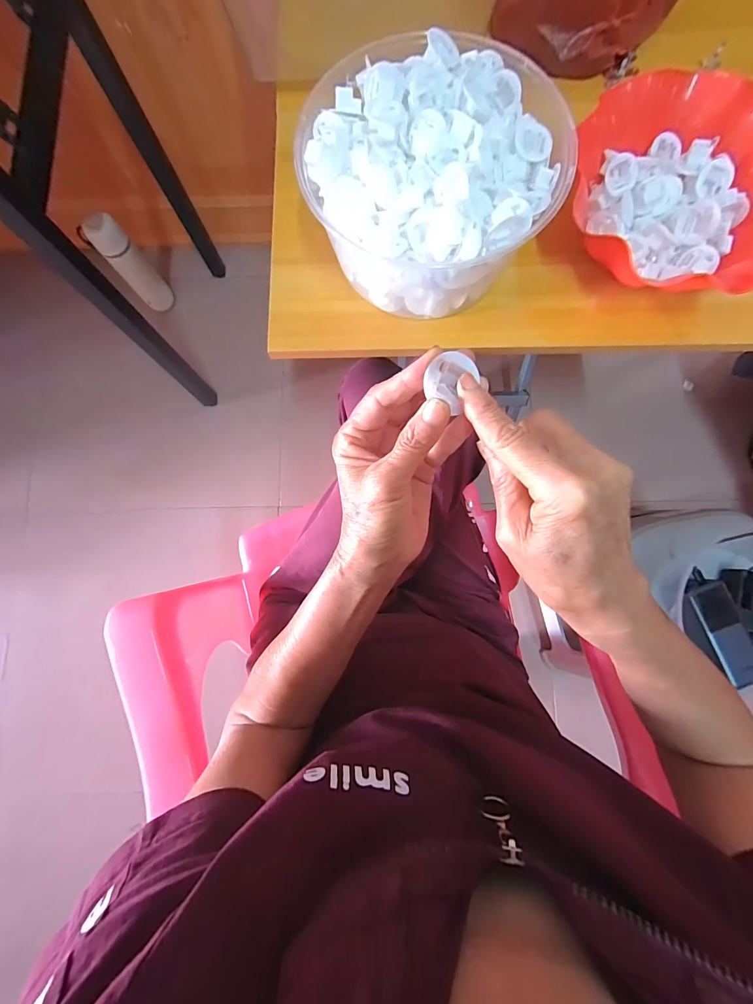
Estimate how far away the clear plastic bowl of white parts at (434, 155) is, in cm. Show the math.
Edge pixels: (434, 27), (434, 319)
Actual size: about 27.7 cm
Size in pixels = 319 - 27 = 292 px
Focal length: about 380 px
Depth = focal length * actual size / size in pixels = 380 * 27.7 / 292 = 36.0 cm
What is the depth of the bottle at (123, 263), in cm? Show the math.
Edge pixels: (86, 217), (173, 306)
Actual size: about 28.0 cm
Size in pixels = sqrt((173 - 86)^2 + (306 - 217)^2) = 124 px
Depth = focal length * actual size / size in pixels = 380 * 28.0 / 124 = 85.8 cm
